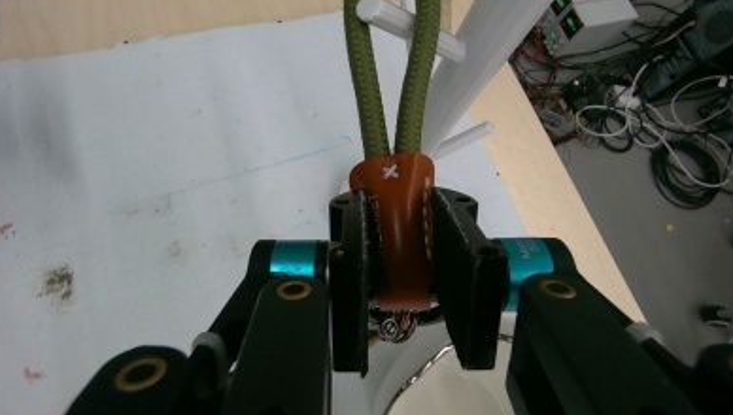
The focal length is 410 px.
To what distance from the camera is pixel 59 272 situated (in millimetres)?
264

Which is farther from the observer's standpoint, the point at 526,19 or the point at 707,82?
the point at 707,82

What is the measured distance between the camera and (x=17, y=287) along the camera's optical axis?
257mm

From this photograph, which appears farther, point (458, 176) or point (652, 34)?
point (652, 34)

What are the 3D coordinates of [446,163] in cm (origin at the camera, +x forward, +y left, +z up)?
(34.9, -6.8, 3.8)

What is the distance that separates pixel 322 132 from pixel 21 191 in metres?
0.216

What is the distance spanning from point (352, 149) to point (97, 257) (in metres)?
0.199

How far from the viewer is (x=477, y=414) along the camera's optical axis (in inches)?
10.70

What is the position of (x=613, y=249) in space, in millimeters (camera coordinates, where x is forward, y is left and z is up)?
(1115, -664, -114)

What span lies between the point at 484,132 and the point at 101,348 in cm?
27.2

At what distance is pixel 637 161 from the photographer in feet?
4.017

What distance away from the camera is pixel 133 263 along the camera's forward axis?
0.275 meters

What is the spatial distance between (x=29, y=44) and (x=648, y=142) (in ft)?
4.760

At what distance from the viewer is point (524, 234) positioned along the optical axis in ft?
1.130

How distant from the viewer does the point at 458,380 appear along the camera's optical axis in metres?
0.274

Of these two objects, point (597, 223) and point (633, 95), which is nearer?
point (597, 223)

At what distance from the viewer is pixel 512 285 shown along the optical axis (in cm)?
7.3
